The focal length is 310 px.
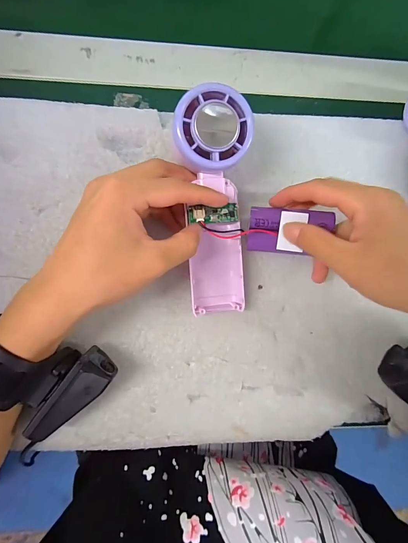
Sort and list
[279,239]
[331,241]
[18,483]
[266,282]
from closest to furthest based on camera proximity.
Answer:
[331,241] → [279,239] → [266,282] → [18,483]

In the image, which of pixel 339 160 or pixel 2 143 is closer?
pixel 2 143

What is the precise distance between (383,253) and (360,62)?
0.209 metres

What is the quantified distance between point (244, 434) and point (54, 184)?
0.852 ft

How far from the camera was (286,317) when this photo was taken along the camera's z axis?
267mm

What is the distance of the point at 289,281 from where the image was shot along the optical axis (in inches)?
10.46

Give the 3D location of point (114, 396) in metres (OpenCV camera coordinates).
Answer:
(-0.072, 0.100, 0.252)

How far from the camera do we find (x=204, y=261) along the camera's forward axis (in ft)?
0.835

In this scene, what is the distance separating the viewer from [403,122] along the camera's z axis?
0.881ft

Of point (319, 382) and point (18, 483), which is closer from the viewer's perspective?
point (319, 382)

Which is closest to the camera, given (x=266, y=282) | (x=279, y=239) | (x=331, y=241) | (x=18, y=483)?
(x=331, y=241)

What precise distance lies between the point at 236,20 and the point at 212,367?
2.974 ft

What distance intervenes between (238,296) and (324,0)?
83.3cm

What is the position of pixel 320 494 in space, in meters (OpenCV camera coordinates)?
(0.085, 0.162, 0.228)

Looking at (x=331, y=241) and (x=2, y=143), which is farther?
(x=2, y=143)

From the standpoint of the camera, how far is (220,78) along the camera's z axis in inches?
10.60

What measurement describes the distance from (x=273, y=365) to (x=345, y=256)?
0.376 feet

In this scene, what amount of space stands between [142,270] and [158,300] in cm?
6.5

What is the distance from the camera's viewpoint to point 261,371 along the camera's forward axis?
0.865ft

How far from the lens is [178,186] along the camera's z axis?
0.201m

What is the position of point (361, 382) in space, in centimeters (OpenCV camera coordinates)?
(13.9, 9.7, 27.2)

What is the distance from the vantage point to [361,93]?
27.4cm

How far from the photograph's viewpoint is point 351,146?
26.8cm
